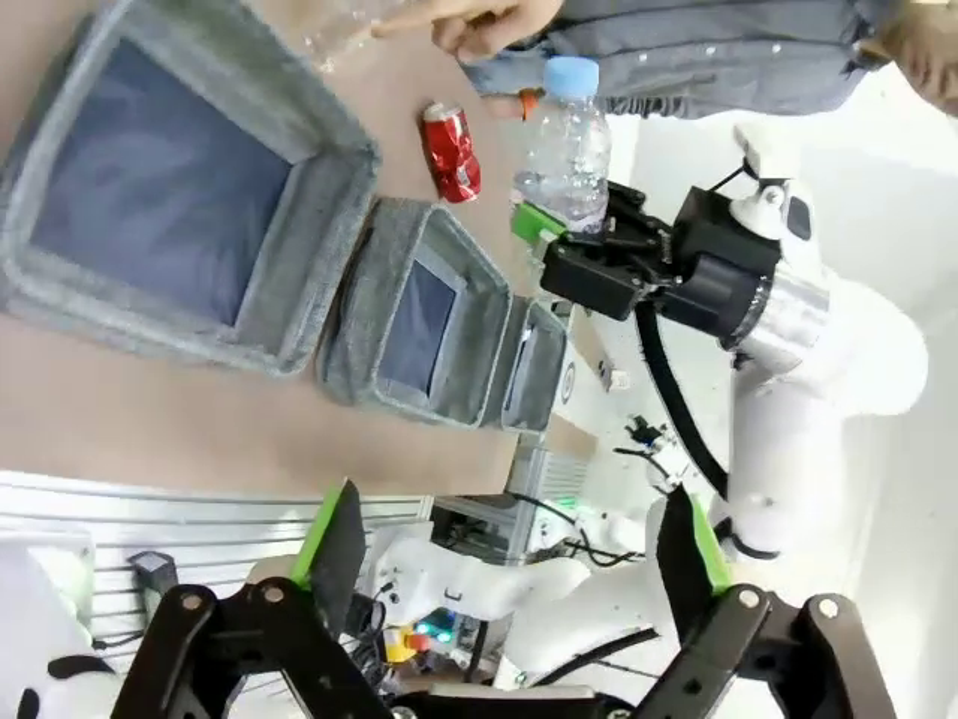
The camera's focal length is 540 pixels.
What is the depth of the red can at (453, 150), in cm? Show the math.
True span: about 5.5 cm
Edges: (430, 157), (472, 146)
Span in the image = sqrt((472 - 430)^2 + (157 - 146)^2) = 43 px
Distance from the camera = focal length * true span / span in the image = 540 * 5.5 / 43 = 69.1 cm
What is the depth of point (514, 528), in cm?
202.7
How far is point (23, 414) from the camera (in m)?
0.27
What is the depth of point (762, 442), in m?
0.36
